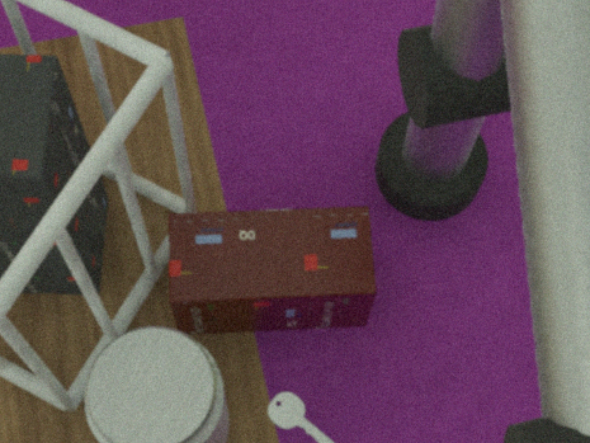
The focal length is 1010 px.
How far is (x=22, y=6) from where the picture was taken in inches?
32.05

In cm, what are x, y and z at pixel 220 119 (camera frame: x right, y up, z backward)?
(-5.8, 7.8, -78.0)

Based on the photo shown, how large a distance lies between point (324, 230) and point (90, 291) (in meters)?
0.158

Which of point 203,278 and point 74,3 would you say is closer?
point 203,278

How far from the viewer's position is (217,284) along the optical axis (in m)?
0.648

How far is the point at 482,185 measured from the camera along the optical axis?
764mm

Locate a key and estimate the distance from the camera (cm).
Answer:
[295, 416], 68.9 cm

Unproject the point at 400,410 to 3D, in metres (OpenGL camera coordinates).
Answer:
(0.073, -0.132, -0.696)

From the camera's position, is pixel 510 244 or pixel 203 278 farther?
pixel 510 244

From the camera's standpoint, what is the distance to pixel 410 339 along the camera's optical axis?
716mm

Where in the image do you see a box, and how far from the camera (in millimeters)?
(4, 161), 541 millimeters

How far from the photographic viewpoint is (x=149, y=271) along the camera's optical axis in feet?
2.325

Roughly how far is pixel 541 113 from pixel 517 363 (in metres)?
0.335

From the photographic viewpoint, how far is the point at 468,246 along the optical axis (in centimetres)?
74.5

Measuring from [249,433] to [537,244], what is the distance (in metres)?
0.329

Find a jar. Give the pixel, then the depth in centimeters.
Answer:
(157, 405), 57.8 centimeters

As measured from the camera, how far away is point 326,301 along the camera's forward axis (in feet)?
2.162

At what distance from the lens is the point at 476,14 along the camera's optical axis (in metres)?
0.549

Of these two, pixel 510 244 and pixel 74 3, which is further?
pixel 74 3

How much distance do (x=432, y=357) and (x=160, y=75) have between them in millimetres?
296
